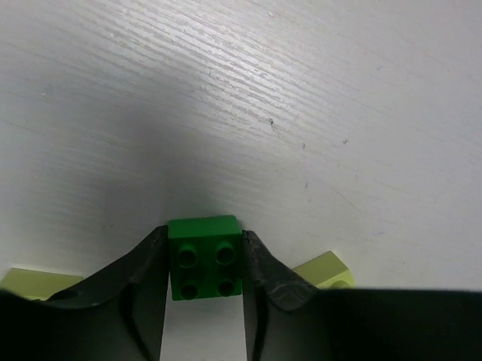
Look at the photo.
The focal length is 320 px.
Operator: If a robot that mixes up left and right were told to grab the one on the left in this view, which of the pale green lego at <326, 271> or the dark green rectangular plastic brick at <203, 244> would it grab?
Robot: the pale green lego
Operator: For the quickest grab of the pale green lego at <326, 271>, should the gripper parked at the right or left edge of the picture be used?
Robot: right
